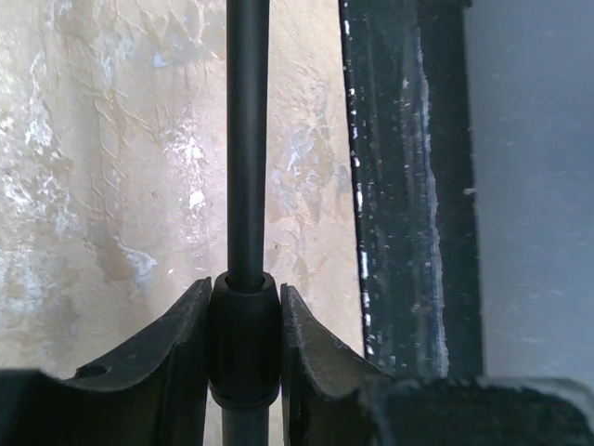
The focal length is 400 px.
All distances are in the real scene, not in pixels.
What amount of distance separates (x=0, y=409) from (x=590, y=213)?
48.5 centimetres

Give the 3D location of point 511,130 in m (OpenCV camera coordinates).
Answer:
(0.180, -0.078, 0.348)

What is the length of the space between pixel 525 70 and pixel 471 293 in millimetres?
202

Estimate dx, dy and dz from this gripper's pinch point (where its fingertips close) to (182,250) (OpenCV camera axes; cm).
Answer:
(-4.3, -1.1, 6.5)

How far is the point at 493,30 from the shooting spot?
0.341m

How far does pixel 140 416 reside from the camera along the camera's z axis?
53 millimetres

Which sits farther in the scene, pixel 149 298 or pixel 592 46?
pixel 592 46

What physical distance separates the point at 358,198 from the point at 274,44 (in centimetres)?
11.2

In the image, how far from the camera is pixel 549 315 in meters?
0.367

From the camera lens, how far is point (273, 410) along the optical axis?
0.766 feet

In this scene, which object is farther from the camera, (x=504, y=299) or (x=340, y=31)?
(x=504, y=299)

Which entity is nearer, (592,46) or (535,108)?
(535,108)

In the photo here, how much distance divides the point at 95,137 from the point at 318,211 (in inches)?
5.38

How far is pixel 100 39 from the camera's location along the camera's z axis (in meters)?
0.195

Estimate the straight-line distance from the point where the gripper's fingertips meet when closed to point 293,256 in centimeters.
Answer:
10.2

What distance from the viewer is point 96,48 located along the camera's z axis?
194 mm

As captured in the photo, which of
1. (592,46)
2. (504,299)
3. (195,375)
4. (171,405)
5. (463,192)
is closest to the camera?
(171,405)

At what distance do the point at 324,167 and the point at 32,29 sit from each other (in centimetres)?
17.4

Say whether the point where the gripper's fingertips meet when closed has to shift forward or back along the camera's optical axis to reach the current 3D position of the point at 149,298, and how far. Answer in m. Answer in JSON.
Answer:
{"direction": "forward", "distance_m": 0.056}

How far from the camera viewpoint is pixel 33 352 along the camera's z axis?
0.175 m

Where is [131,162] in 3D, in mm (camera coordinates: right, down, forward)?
(-86, -31, 200)

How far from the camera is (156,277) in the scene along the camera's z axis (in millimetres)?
205

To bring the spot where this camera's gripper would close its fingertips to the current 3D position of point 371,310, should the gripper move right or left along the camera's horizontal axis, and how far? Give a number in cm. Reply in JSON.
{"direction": "right", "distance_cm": 6.9}

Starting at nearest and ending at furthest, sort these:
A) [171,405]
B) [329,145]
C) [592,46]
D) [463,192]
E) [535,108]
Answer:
[171,405] < [329,145] < [463,192] < [535,108] < [592,46]

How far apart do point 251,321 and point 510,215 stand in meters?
0.297

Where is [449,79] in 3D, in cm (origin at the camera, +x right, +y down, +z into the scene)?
(11.5, -10.9, 31.2)

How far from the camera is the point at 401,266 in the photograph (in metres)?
0.286
